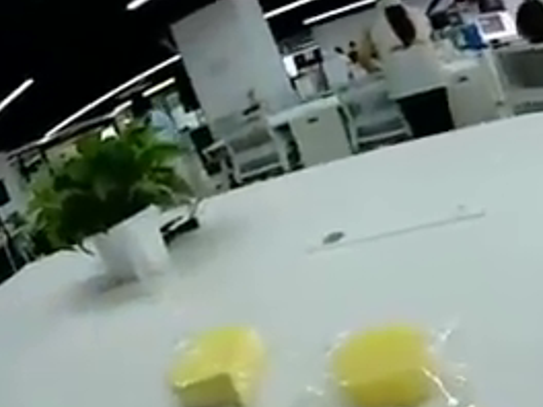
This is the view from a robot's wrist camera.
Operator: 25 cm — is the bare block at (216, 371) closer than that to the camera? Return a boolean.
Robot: false
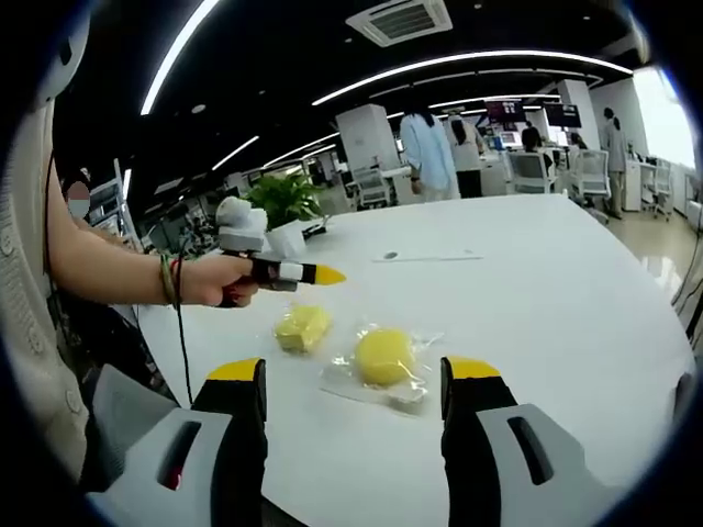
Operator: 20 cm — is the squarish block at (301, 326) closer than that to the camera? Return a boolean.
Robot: false
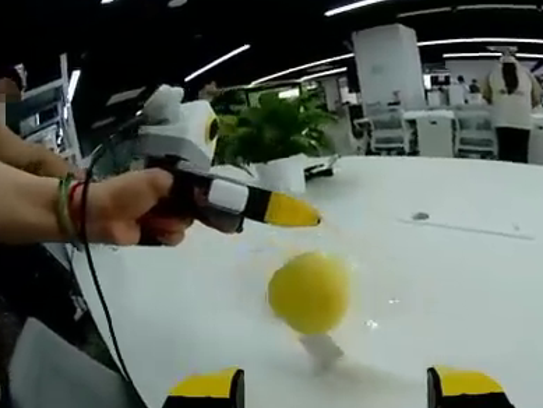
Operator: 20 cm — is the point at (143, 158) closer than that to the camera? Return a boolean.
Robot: false
